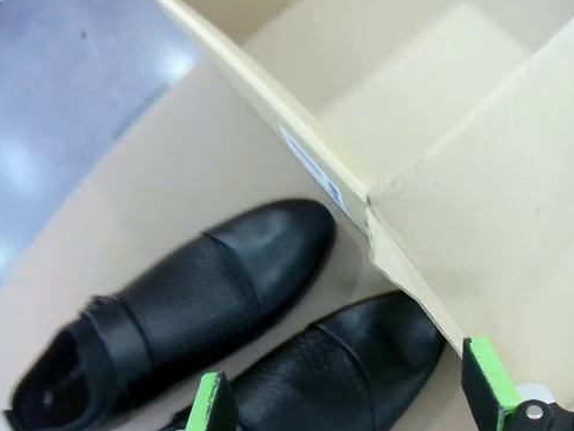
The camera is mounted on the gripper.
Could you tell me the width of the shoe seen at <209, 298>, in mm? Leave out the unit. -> 72
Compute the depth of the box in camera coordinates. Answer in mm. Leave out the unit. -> 176
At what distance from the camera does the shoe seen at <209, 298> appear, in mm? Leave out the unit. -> 263
